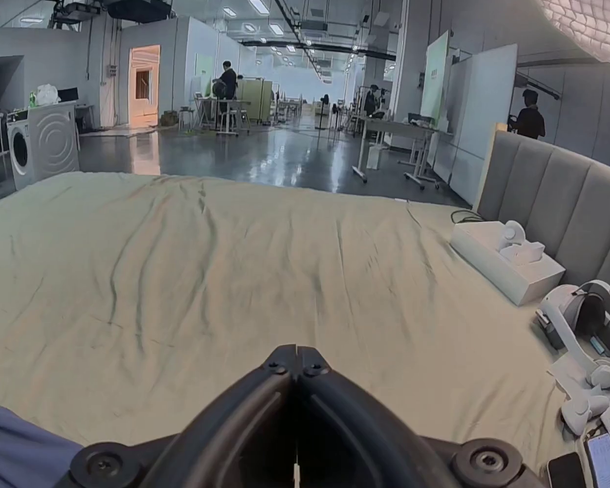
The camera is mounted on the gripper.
### From where the camera is, is the point at (323,63) the more distant one compared to the point at (351,273)? Yes or no?
yes

### Is the point at (88,382) at a shallower depth than the point at (193,188)? Yes or no?
yes

### Which is closer: the point at (260,287), the point at (398,188)?
point at (260,287)

### Tell me the distance from the viewpoint to the point at (169,22). In cm, please. Leave out the unit.
498.1

